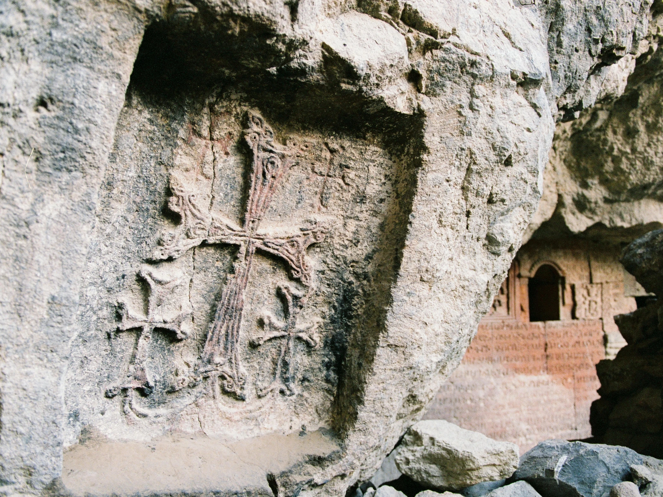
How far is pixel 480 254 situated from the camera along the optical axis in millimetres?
2029

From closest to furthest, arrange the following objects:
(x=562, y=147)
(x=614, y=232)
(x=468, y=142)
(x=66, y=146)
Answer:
(x=66, y=146), (x=468, y=142), (x=562, y=147), (x=614, y=232)

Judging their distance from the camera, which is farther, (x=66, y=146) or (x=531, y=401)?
(x=531, y=401)

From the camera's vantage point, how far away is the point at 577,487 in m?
2.01

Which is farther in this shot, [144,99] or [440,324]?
[440,324]

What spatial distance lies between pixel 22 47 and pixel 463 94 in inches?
50.0

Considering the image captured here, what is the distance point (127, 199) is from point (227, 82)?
44 cm

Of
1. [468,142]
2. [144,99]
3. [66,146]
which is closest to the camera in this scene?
[66,146]

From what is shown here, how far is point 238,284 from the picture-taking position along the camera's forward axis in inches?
69.1

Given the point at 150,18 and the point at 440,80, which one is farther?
the point at 440,80

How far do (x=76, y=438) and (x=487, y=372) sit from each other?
3.31 m

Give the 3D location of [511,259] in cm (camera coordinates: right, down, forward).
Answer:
(75, 5, 221)

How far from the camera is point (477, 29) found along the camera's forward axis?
1822mm

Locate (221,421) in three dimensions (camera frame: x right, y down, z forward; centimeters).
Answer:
(-37, 58, 179)

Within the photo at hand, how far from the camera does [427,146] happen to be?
5.81 ft

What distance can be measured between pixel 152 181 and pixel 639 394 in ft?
8.86

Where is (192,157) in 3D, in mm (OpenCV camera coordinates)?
(-422, -277, 1625)

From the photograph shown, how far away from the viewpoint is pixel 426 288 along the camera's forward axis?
1870 mm

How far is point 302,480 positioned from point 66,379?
2.63 ft

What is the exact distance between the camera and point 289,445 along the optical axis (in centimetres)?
181

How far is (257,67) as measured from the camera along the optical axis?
147cm

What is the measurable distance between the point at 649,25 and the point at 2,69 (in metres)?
2.97

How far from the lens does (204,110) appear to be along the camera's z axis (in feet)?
5.23
